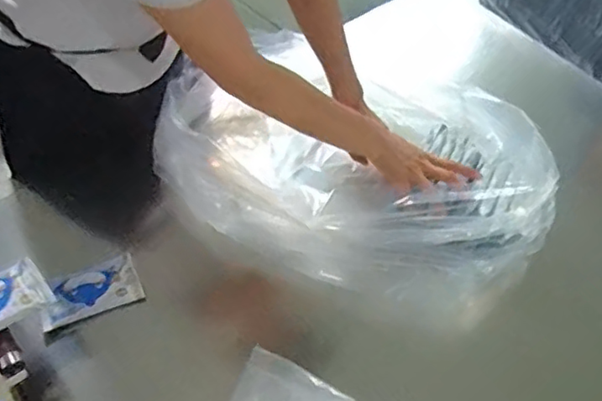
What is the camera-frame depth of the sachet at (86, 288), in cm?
86.3
